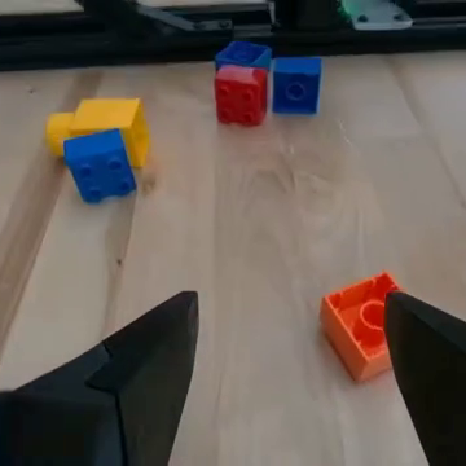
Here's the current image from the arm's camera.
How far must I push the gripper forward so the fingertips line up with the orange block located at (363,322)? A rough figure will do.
0.05 m forward.
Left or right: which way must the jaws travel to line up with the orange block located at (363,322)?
The orange block located at (363,322)? right.
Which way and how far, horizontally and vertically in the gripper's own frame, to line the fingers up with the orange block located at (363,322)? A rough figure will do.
It's 0.03 m right and 0.04 m down in the gripper's frame.
